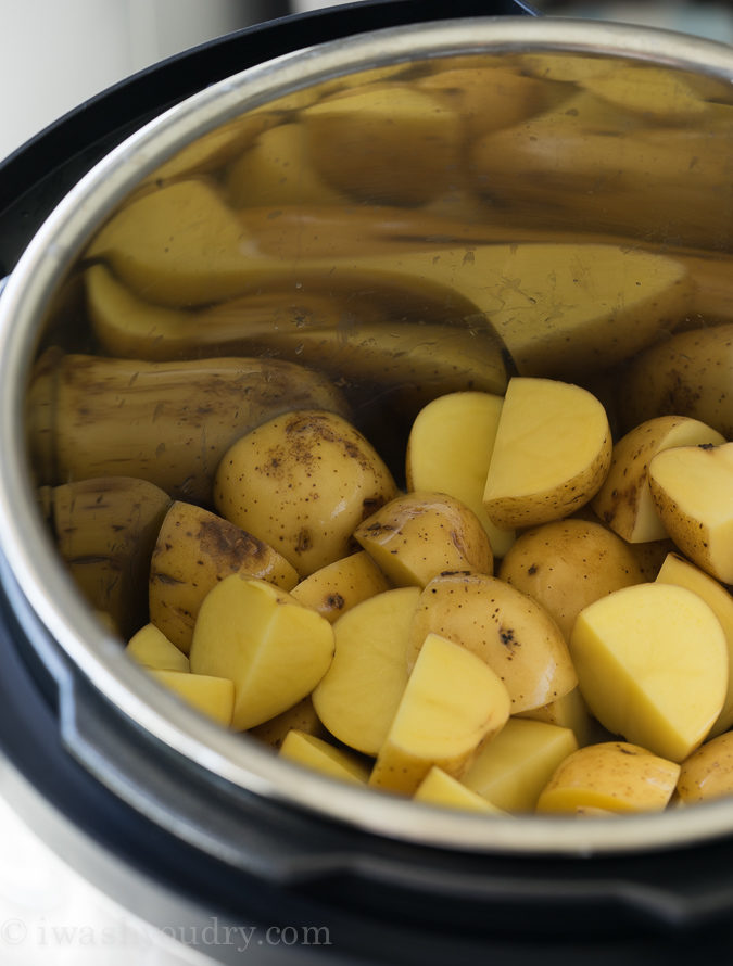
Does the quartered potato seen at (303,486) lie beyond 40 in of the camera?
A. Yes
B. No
B

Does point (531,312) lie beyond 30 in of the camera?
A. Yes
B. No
B

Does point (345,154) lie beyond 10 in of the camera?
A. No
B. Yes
B

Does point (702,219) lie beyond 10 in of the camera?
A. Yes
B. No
A

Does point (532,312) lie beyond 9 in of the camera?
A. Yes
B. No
A

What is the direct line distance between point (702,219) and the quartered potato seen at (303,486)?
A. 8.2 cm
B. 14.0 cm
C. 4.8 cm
B

